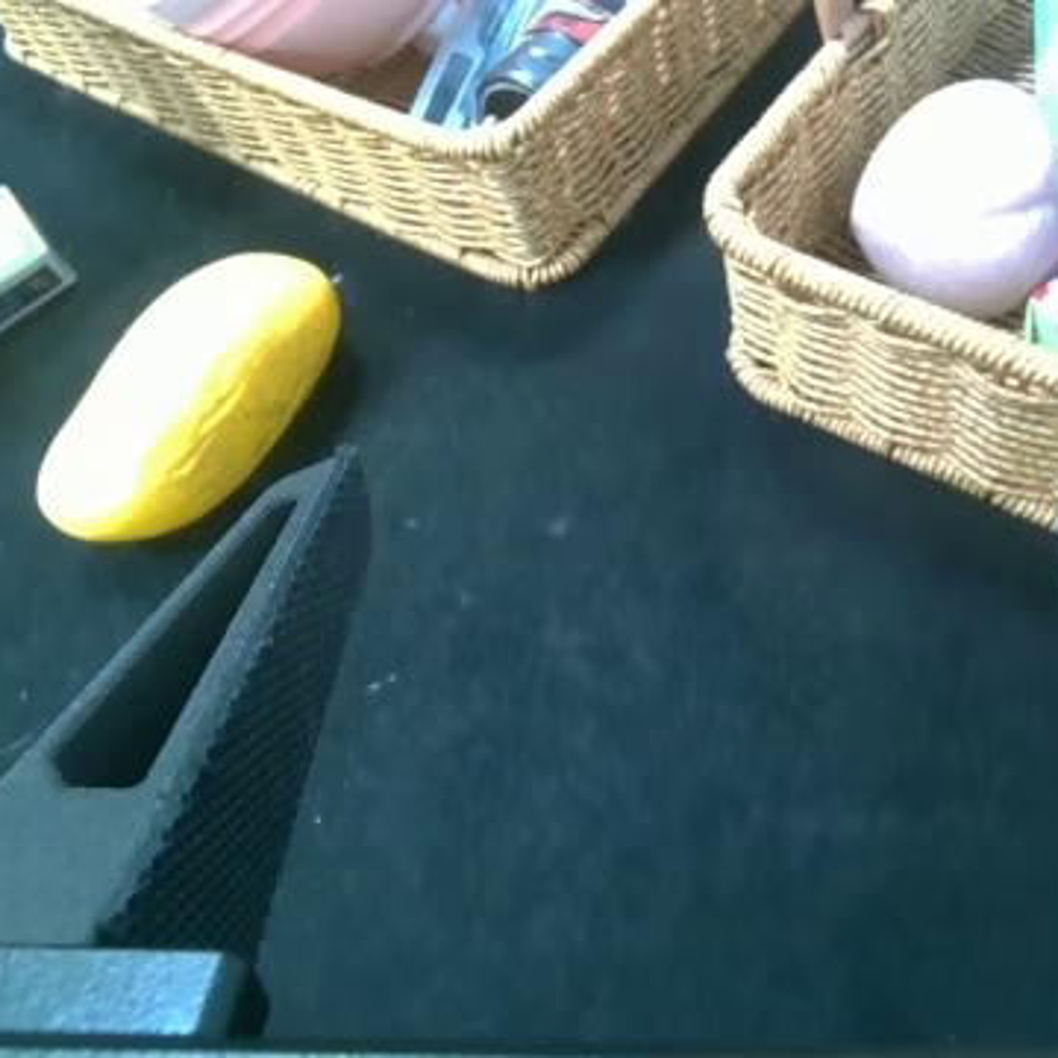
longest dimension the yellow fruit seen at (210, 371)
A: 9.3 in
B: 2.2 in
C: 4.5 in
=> C
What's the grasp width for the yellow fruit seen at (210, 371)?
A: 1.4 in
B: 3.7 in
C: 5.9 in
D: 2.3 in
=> D
